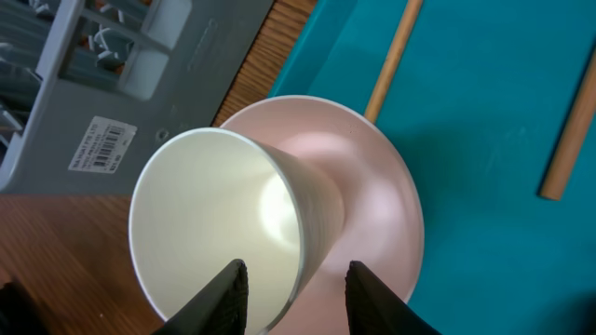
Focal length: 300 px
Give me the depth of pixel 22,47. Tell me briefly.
That's 283 mm.
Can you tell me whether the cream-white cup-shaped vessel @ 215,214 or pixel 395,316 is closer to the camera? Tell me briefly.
Should be pixel 395,316.
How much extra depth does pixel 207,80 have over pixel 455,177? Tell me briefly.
By about 40 mm.
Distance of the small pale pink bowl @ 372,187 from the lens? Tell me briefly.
The camera is 135 mm from the small pale pink bowl @ 372,187.
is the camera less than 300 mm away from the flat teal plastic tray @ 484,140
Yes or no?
Yes.
